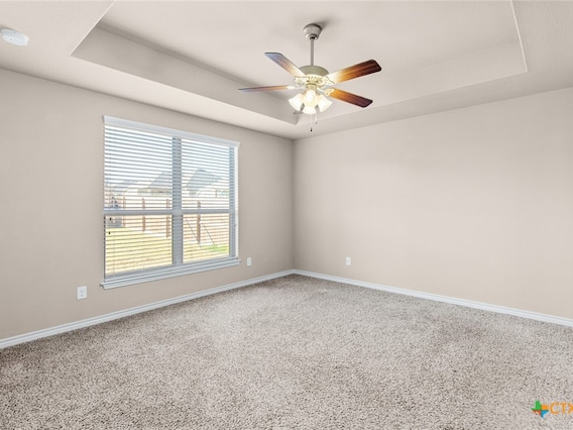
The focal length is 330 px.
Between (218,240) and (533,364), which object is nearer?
(533,364)

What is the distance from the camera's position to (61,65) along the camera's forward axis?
2.69m

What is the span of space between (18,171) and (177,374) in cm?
221

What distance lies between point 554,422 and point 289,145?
4.58 m

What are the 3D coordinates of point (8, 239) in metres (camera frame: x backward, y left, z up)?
(-2.81, 2.35, -0.21)

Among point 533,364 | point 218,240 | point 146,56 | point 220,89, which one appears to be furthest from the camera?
point 218,240

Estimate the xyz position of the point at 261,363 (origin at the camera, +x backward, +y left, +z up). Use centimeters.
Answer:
(-242, 18, -111)

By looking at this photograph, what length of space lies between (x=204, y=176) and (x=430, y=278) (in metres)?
3.18

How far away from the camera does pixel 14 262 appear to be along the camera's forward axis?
284cm

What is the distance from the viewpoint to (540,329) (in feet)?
9.89

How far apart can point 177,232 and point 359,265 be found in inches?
102

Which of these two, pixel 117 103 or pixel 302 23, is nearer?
pixel 302 23

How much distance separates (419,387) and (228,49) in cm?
311

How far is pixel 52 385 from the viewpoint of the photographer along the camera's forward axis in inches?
85.1

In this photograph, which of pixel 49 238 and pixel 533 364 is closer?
pixel 533 364

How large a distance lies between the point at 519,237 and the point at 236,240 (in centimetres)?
345

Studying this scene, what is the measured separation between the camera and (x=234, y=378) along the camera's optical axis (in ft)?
7.31

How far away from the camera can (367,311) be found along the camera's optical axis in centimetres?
360

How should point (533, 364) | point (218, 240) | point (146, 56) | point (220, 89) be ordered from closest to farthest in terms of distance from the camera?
1. point (533, 364)
2. point (146, 56)
3. point (220, 89)
4. point (218, 240)

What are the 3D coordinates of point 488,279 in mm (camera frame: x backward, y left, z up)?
(-3605, -2279, -722)

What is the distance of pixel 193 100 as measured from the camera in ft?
11.6

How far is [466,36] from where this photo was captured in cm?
272

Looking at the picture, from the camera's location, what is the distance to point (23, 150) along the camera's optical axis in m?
2.87
